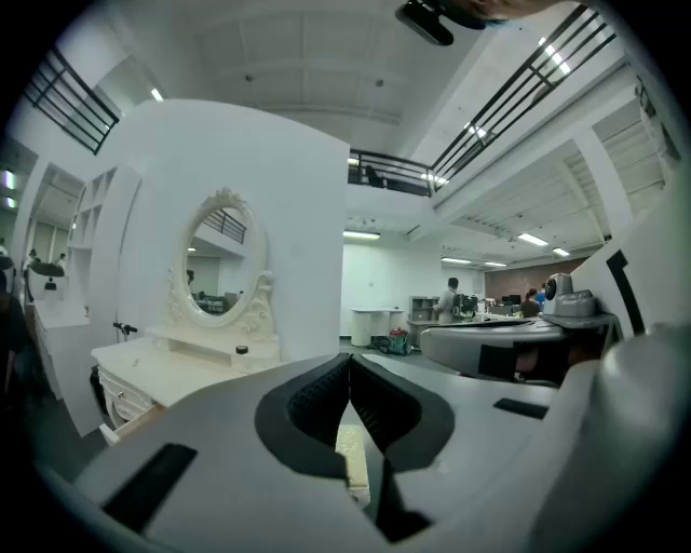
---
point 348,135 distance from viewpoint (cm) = 275.2
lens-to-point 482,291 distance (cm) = 409.4
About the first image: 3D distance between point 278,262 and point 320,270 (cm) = 21.0
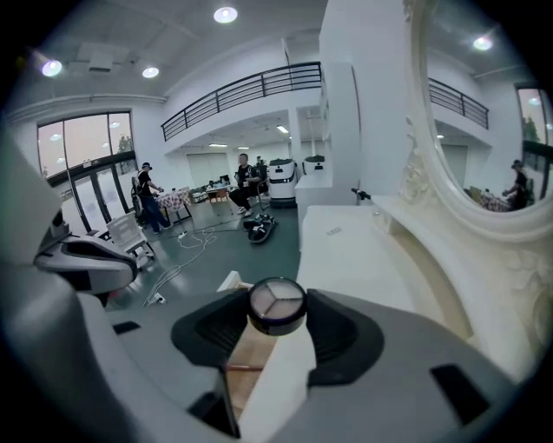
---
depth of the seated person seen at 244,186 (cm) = 269.3
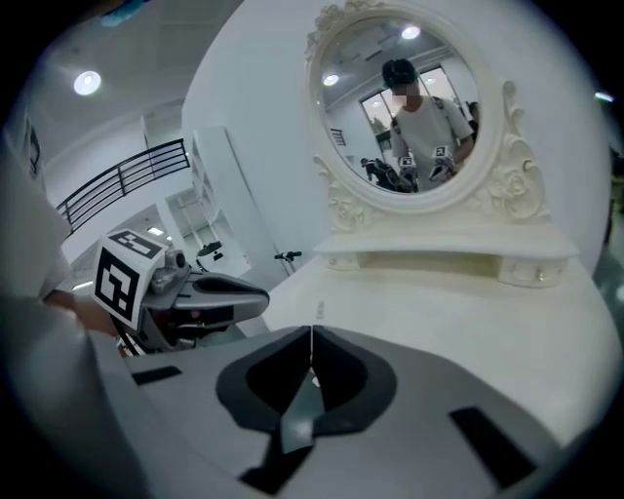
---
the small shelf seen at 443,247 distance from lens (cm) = 26.4
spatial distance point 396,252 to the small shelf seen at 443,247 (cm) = 18.9
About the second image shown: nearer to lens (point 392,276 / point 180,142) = point 392,276
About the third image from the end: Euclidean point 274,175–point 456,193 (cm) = 257.0
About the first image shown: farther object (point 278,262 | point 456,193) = point 456,193
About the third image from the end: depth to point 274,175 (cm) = 79.1
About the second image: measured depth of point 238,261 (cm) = 156.1
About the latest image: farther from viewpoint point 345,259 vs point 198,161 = point 198,161
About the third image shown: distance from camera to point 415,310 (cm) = 26.0
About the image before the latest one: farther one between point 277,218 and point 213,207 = point 213,207
